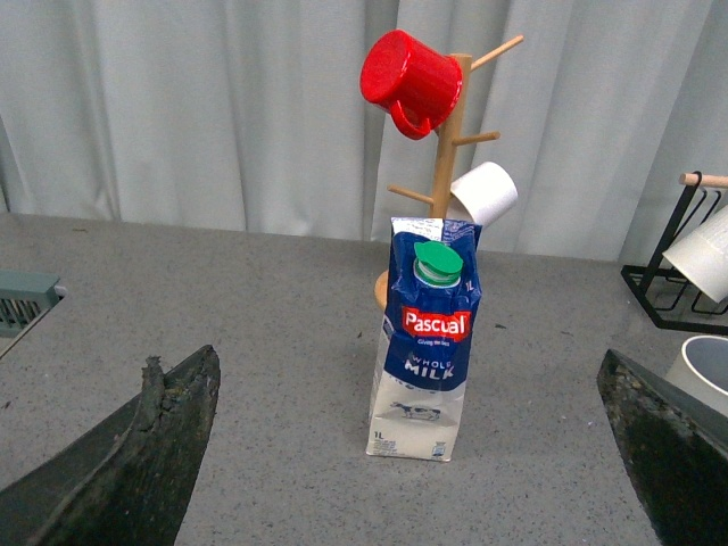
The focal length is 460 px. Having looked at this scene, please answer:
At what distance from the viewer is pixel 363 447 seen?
1.322 ft

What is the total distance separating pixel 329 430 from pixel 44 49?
2.031 ft

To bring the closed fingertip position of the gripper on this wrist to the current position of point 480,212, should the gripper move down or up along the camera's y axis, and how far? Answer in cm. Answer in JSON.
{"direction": "up", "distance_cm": 9.5}

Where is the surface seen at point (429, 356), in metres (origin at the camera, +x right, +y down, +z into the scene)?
(0.044, 0.050, 0.302)

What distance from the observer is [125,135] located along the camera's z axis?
649 millimetres

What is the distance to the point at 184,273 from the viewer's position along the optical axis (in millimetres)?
613

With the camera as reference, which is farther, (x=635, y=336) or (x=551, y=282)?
(x=551, y=282)

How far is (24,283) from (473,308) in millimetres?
564

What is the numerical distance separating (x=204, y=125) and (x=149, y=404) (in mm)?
636

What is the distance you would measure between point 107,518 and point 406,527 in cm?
33.1

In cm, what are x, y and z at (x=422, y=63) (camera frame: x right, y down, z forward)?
(5.2, -19.2, 39.8)

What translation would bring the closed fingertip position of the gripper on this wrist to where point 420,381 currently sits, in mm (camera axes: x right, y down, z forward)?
(29, 52, 215)

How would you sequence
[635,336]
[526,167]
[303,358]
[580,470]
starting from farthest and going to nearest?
[526,167] → [635,336] → [303,358] → [580,470]

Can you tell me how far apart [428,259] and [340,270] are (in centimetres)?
35.7

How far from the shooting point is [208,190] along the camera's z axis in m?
0.688

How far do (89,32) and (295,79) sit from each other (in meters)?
0.273

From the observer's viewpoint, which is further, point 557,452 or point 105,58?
point 105,58

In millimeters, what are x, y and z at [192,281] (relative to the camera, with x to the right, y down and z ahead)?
(-225, 1, 599)

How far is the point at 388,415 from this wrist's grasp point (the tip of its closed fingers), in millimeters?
273

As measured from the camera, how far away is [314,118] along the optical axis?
2.028 ft

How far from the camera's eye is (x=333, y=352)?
502mm

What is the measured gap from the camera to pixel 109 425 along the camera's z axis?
72 millimetres

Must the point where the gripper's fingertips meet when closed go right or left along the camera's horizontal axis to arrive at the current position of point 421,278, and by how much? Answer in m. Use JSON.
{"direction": "right", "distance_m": 0.028}

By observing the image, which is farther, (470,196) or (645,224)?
(645,224)

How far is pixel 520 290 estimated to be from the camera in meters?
0.627

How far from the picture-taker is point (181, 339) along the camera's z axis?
50.6cm

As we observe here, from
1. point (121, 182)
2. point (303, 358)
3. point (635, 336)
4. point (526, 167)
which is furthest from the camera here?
point (121, 182)
